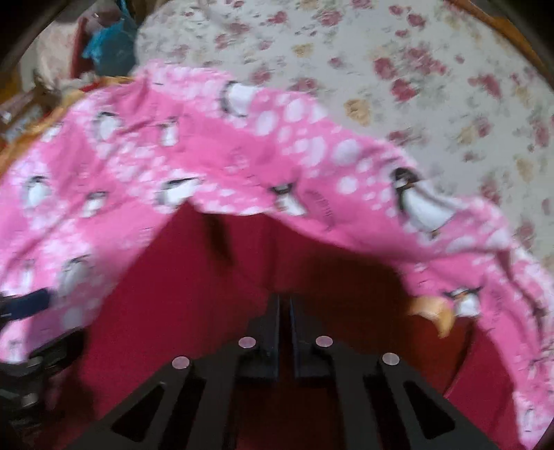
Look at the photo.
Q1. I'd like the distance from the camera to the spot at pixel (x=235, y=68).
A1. 18.9 cm

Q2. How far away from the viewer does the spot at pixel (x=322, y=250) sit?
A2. 15.1 cm

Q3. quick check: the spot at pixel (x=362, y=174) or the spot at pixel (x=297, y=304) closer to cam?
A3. the spot at pixel (x=297, y=304)

